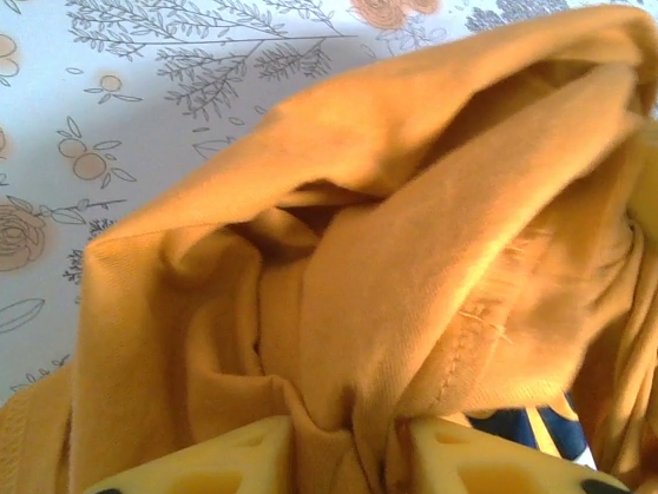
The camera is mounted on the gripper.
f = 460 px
the cloth at (416,245) side relative to gripper (left/right)	right
